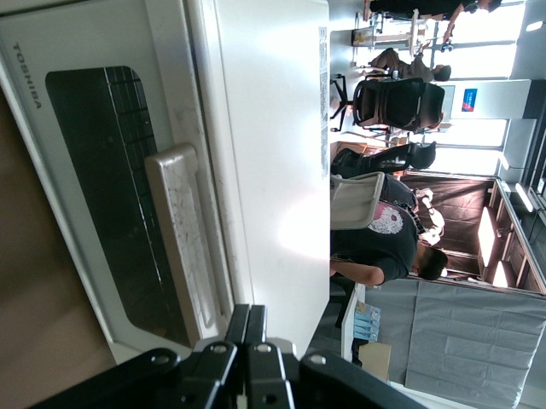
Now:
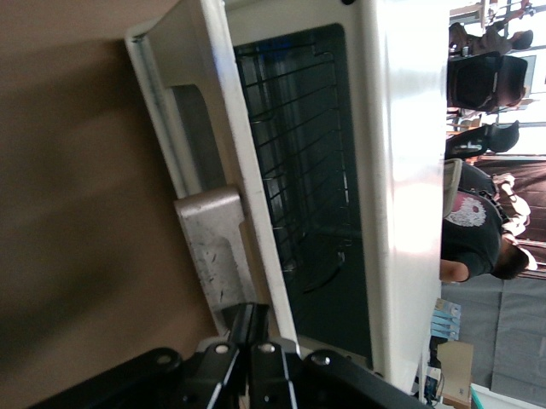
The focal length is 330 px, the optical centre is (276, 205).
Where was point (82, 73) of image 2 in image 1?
out of view
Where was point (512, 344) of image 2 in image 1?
[423, 343]
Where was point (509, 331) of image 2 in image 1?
[421, 332]
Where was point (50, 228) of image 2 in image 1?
out of view
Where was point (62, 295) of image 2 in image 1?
out of view
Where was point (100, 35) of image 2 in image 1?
out of view
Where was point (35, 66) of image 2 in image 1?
out of view
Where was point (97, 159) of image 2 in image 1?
out of view
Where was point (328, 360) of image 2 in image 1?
on the gripper
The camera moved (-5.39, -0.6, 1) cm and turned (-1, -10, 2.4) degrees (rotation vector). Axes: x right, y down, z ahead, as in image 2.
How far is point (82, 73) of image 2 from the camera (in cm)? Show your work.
Match in image 1: out of view, so can't triangulate
Depth ≈ 23.9 cm
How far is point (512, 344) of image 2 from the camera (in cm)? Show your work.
Match in image 1: (423, 343)
Lens distortion: small
Corrected for the turn = (423, 343) rotated by (1, 10, -2.4) degrees = (504, 342)
Disparity in x = 504 - 512 = -8 px, too small to triangulate
Depth ≈ 218.9 cm
